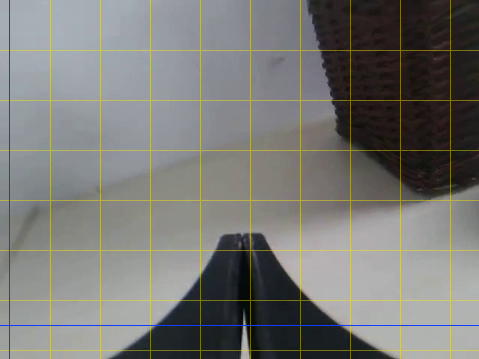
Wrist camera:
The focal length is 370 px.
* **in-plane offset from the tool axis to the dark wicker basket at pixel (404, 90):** 17.5 centimetres right / 0.6 centimetres up
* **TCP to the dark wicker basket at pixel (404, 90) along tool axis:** 29.7 centimetres
